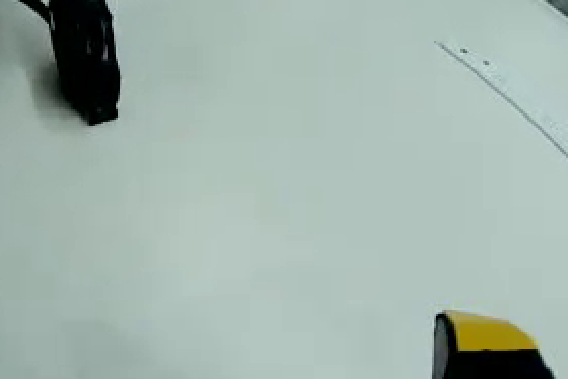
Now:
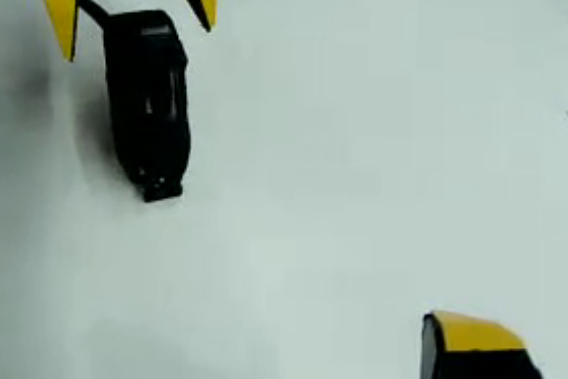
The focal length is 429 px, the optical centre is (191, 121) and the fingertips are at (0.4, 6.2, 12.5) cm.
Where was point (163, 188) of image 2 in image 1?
[103, 113]
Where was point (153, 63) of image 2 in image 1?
[88, 18]
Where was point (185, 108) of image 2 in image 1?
[114, 53]
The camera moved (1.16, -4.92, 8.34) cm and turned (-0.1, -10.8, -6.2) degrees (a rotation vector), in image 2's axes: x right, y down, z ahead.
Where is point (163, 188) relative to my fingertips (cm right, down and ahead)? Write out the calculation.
Match in image 1: (103, 113)
Lens distortion: small
With the camera's turn undone = (103, 113) rotated by (0.1, 10.8, 6.2) degrees = (186, 107)
Shift in y = 107 - 188 = -81 px
Pixels from centre = 107 - 121 = -14 px
Depth = (focal length × move down - pixels from centre × move ahead) / shift = (429 × (-4.92) - (-14) × 8.34) / (-81) = (-2110.68 - (-116.76)) / (-81) = -1993.92 / (-81) = 24.6 cm
Right of the camera = (x - centre x) × depth / focal length = (163 - 191) × 24.6 / 429 = -1.6 cm
Down from the camera = (y - centre y) × depth / focal length = (188 - 121) × 24.6 / 429 = 3.8 cm
From the fingertips = (right, down, depth) - fingertips = (-1.6, 3.8, 24.6) - (0.4, 6.2, 12.5) = (-2.0, -2.4, 12.1) cm
Is that point where the fingertips would close? no
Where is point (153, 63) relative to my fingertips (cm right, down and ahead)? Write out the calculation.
Match in image 1: (88, 18)
Lens distortion: too large to triangulate
Depth by eye ≈ 22.9 cm
Right of the camera = (x - centre x) × depth / focal length = (153 - 191) × 22.9 / 429 = -2.0 cm
Down from the camera = (y - centre y) × depth / focal length = (63 - 121) × 22.9 / 429 = -3.1 cm
From the fingertips = (right, down, depth) - fingertips = (-2.0, -3.1, 22.9) - (0.4, 6.2, 12.5) = (-2.4, -9.3, 10.4) cm
Is that point where the fingertips would close? no
